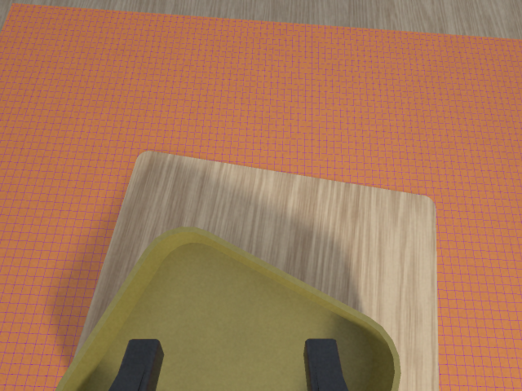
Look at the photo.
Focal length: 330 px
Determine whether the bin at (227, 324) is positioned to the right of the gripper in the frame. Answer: No
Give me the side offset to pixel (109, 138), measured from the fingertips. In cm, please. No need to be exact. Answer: 20 cm to the left
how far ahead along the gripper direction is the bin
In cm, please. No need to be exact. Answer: Approx. 16 cm
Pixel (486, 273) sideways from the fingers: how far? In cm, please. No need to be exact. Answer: 30 cm to the right
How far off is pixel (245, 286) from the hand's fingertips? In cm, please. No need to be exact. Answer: Approx. 30 cm
